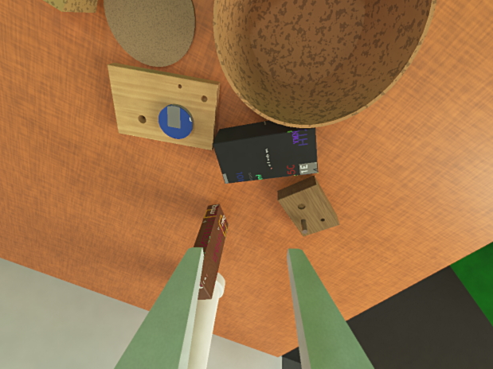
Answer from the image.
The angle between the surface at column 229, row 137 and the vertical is 1°.
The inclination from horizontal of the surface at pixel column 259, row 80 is 73°.
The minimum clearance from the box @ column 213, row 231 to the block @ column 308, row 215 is 3in.
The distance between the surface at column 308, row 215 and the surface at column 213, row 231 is 5in.
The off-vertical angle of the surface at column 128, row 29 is 90°.
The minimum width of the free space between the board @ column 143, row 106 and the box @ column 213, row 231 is 4in.
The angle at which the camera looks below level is 54°.
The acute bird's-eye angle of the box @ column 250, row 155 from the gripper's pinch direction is 12°.
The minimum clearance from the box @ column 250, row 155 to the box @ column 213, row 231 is 3in.
